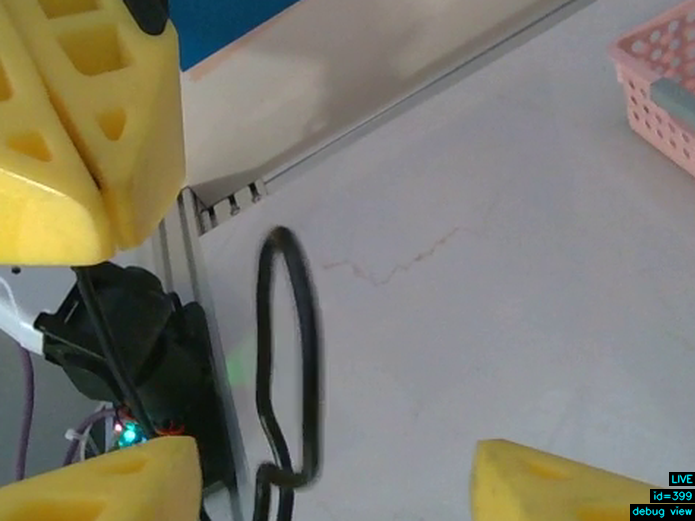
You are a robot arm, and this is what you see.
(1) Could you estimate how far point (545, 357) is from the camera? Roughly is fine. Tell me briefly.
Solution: Roughly 388 millimetres.
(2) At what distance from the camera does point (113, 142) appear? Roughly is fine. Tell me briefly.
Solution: Roughly 90 millimetres.
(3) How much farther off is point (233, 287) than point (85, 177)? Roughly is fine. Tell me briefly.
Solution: 480 millimetres more distance.
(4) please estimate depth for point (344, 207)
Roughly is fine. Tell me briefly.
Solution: 575 millimetres or so.
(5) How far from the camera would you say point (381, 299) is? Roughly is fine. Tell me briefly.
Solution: 479 millimetres, roughly.
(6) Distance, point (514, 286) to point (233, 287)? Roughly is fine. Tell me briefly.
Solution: About 272 millimetres.
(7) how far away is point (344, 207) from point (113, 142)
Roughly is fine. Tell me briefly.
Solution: Somewhere around 487 millimetres.
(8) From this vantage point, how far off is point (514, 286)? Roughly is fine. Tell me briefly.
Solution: Roughly 434 millimetres from the viewpoint.
